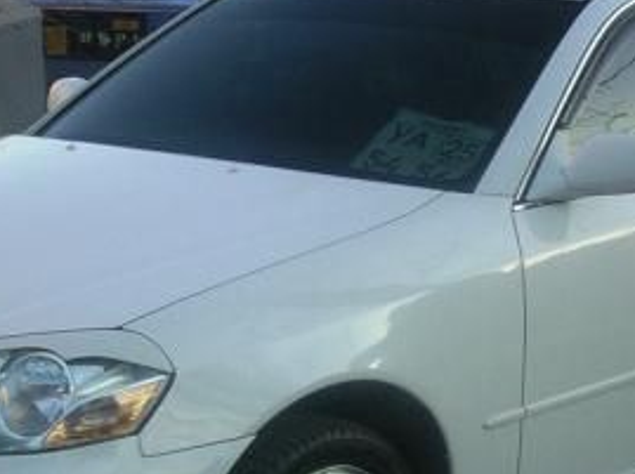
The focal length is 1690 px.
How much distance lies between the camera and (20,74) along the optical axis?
20.9m

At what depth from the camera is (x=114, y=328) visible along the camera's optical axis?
3214mm

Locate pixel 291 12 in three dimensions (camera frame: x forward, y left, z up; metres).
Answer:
(4.75, 0.07, 0.63)

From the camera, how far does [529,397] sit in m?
3.83

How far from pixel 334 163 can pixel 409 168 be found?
188 millimetres

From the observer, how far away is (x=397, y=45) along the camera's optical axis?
4448mm

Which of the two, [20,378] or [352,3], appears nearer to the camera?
[20,378]

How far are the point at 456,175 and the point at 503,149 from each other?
0.13 metres

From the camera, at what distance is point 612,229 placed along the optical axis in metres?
4.07

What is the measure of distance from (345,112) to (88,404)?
55.5 inches

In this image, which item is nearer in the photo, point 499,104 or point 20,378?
point 20,378

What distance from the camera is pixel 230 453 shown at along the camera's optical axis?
323cm

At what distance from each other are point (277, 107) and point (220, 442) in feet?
4.55

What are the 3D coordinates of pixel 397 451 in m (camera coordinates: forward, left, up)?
(3.64, -0.17, -0.46)

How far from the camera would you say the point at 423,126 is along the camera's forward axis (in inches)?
165

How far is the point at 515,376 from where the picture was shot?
149 inches

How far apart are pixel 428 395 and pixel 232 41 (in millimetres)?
1537

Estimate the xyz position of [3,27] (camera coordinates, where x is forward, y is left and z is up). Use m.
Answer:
(20.36, 3.78, 2.53)

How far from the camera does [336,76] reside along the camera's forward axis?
4424 millimetres

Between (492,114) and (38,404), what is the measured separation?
151 cm
